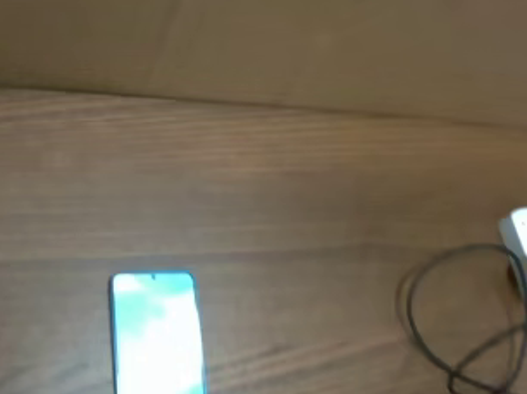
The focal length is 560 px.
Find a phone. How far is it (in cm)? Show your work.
Position in the image: (155, 315)
Endpoints: (114, 369), (203, 364)
Span in the image = sqrt((203 - 114)**2 + (369 - 364)**2) = 89 px
Physical span ~ 7.7 cm
Depth = focal length * physical span / span in the image = 560 * 7.7 / 89 = 48.4 cm
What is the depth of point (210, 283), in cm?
52.5
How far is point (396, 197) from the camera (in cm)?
62.8
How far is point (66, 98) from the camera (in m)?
0.529
